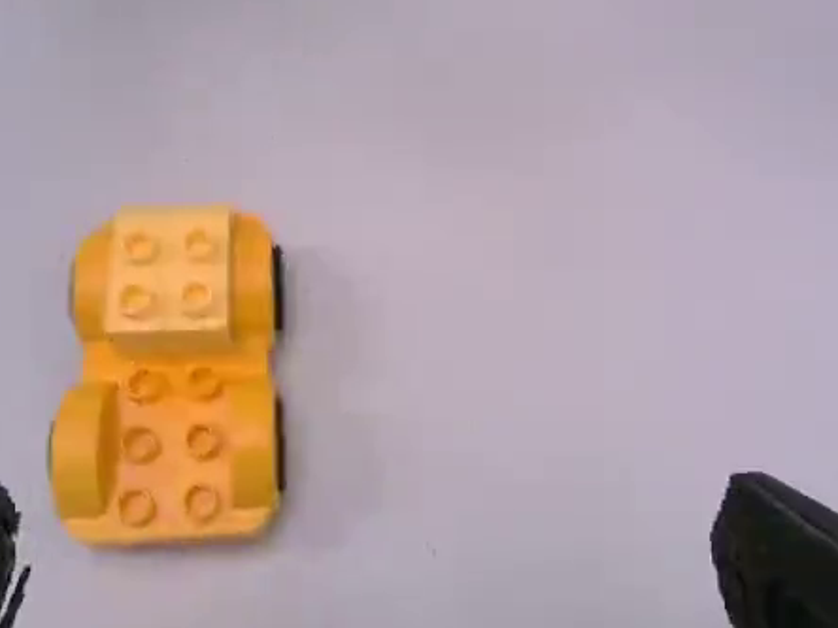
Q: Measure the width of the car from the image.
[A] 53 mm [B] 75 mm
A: [A]
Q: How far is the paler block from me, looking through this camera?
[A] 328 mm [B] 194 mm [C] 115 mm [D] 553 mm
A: [B]
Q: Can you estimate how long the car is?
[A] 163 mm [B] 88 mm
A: [B]
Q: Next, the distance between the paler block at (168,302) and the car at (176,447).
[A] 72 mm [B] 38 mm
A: [B]
